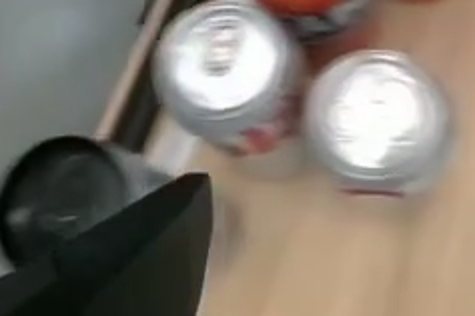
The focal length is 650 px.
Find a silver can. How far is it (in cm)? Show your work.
Location: (381, 113)
Edges: (305, 123), (453, 123)
Size in pixels = 453 - 305 = 148 px
True size ≈ 6.0 cm
Distance = focal length × true size / size in pixels = 650 × 6.0 / 148 = 26.4 cm
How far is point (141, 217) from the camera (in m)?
0.09
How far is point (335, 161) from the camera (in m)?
0.26
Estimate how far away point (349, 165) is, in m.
0.26
